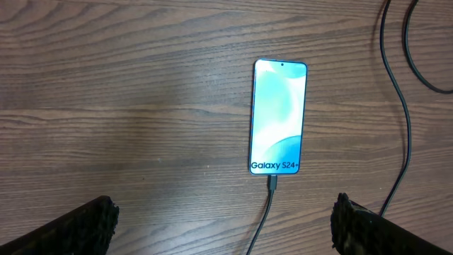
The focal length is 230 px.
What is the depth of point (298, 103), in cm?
32.0
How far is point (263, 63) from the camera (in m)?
0.305
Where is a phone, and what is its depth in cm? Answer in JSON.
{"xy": [280, 74], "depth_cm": 31.1}
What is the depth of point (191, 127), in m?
0.305
